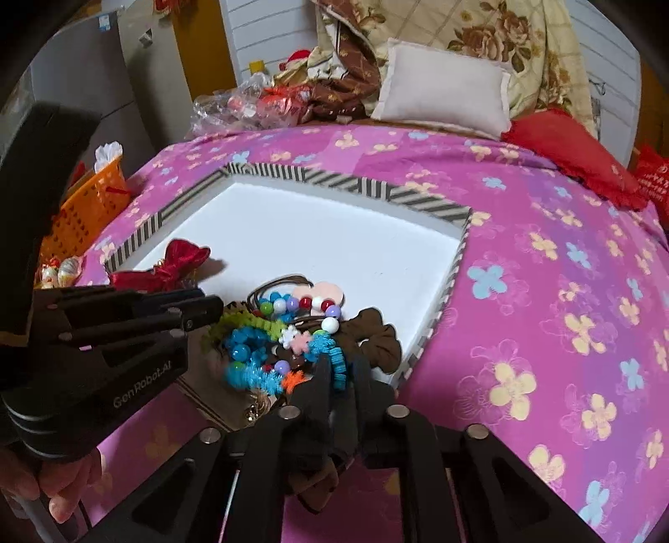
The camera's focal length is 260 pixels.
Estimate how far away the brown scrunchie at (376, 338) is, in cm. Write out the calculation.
True span ≈ 4.0 cm
Edges: (354, 318), (392, 373)
Apparent span = √((392 - 354)² + (373 - 318)²) = 67 px
Distance from the camera = focal length × true span / apparent span = 260 × 4.0 / 67 = 15.5 cm
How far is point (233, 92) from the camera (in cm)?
66.6
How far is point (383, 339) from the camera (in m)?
0.144
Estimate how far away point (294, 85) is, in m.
0.672
